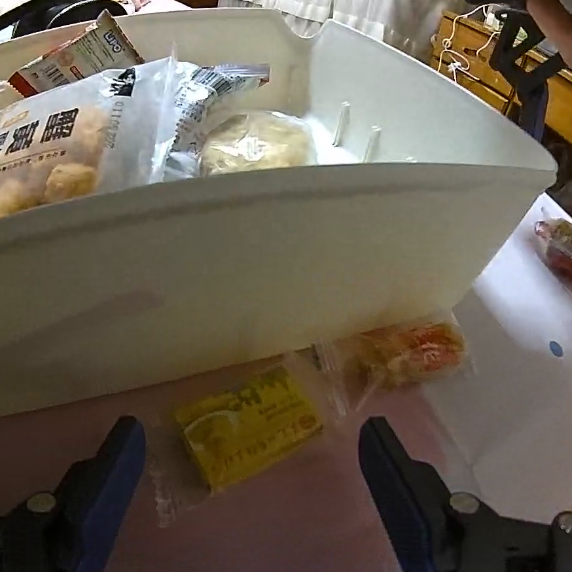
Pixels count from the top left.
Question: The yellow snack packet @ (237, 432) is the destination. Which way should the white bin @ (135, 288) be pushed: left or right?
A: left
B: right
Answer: B

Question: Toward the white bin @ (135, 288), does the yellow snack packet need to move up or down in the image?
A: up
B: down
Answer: A

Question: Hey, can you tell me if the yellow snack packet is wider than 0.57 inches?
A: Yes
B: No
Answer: A

